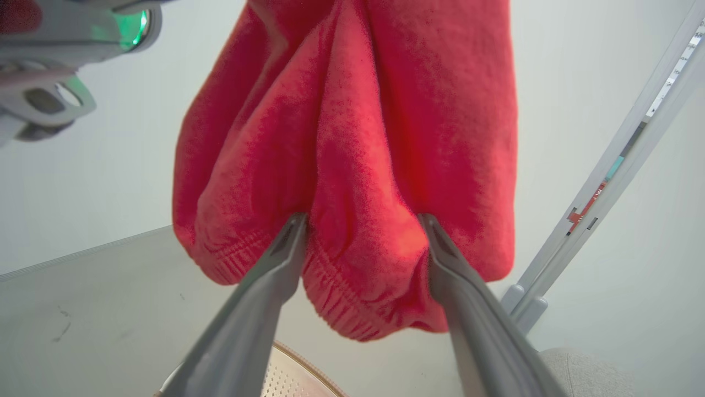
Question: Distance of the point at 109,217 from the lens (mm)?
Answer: 636 mm

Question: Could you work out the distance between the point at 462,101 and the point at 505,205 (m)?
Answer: 0.044 m

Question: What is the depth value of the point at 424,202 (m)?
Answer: 0.110 m

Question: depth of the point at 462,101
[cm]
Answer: 9.1 cm

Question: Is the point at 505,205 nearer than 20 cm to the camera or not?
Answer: Yes

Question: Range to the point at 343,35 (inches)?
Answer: 3.4 in

